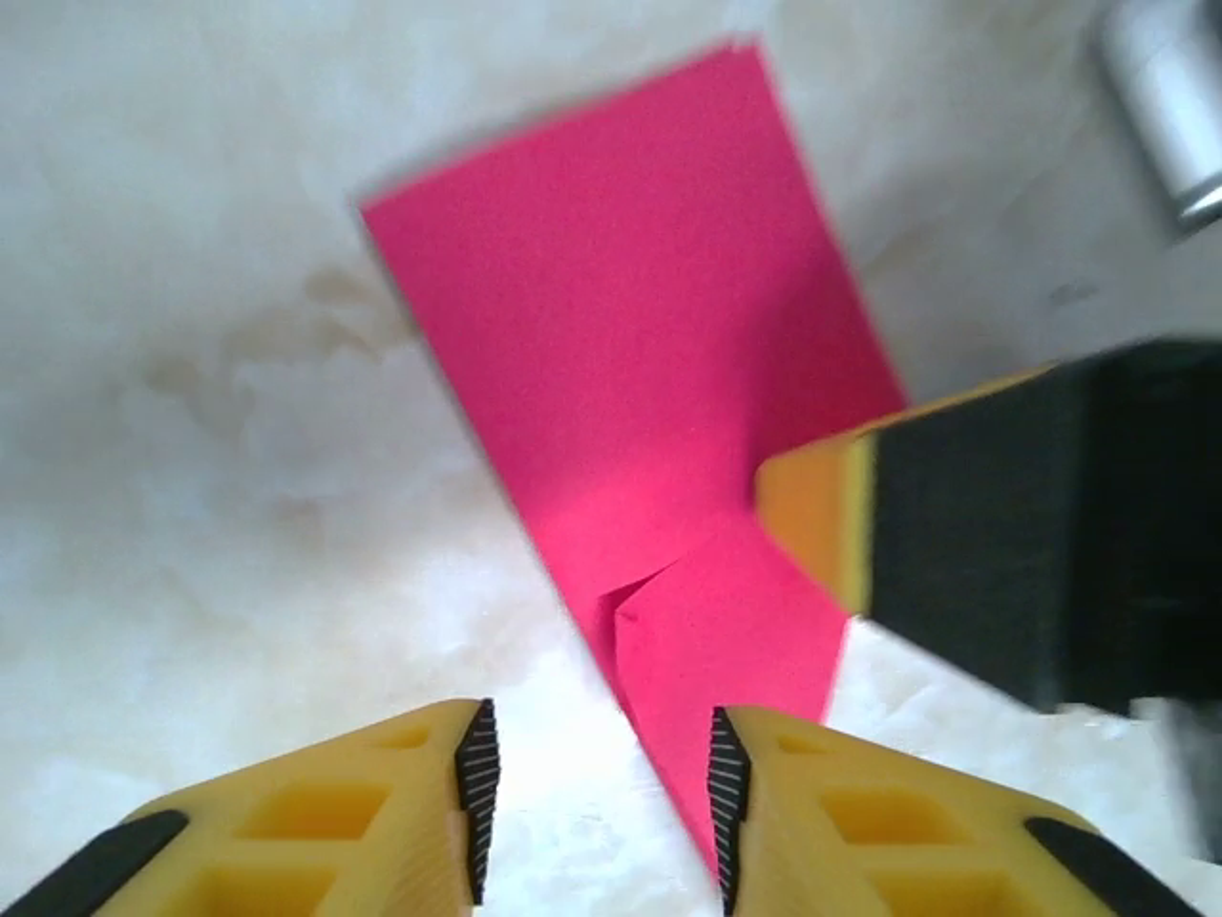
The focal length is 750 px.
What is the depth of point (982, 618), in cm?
12.8
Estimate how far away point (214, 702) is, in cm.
15.7
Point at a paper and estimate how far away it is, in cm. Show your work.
Position in the image: (625, 285)
Opposite edges: (493, 465), (851, 285)
Apparent size = √((851 - 493)² + (465 - 285)²) = 401 px
Real size ≈ 9.4 cm
Depth = focal length × real size / apparent size = 750 × 9.4 / 401 = 17.6 cm
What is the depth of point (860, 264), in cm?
17.8
